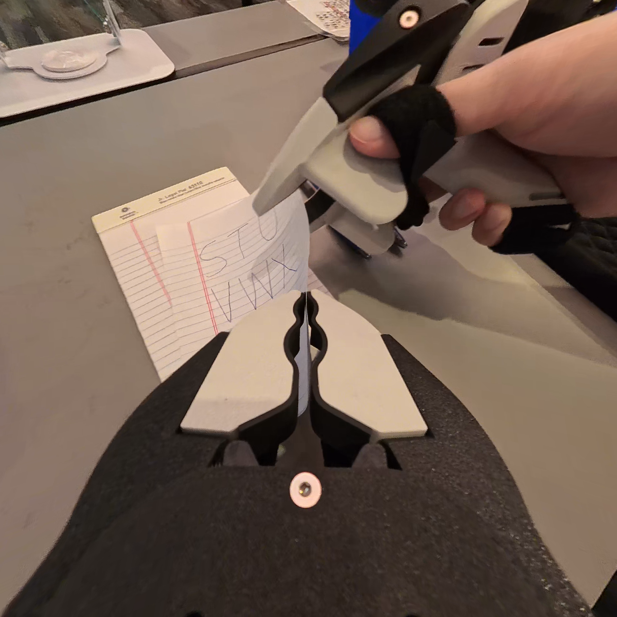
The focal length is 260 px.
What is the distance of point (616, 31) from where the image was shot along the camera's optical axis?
0.266ft

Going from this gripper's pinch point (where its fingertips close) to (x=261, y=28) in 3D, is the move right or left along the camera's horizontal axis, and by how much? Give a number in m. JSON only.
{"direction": "left", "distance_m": 0.074}

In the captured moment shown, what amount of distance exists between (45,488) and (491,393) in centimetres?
26.6

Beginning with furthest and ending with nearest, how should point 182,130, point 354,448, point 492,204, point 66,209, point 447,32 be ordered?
point 182,130 → point 66,209 → point 492,204 → point 447,32 → point 354,448

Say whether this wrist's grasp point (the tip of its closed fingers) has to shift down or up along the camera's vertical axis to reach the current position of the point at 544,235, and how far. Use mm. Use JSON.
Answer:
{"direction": "up", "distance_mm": 30}

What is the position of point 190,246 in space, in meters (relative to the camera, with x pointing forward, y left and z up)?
(0.212, 0.097, 0.050)

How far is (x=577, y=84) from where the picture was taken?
0.087 meters

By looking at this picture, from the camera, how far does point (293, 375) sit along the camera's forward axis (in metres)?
0.078

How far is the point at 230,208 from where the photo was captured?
0.234 meters

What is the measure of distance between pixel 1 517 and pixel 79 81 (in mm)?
448

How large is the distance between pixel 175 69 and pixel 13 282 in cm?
34.0

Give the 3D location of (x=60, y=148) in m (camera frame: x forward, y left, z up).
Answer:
(0.268, 0.256, 0.166)

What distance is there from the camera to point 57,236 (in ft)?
0.711

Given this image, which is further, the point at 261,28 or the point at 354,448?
the point at 261,28

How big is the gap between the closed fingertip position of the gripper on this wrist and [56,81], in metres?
0.447

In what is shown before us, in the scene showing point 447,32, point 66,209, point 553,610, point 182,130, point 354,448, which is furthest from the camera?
point 182,130

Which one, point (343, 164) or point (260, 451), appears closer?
point (260, 451)

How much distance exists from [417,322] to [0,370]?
0.923 feet

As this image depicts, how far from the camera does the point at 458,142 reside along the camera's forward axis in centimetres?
12.2

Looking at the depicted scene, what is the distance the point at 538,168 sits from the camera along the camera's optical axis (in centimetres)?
12.2

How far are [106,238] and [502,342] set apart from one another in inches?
12.51

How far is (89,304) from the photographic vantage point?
190mm

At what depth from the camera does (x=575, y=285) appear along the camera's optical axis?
20.6cm

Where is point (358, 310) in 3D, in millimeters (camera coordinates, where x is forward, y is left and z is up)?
(194, -37, -1)

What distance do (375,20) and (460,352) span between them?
35.8 centimetres

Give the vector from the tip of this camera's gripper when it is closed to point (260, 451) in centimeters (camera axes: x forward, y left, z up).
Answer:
(-7.3, 1.2, -4.7)

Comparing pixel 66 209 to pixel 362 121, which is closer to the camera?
pixel 362 121
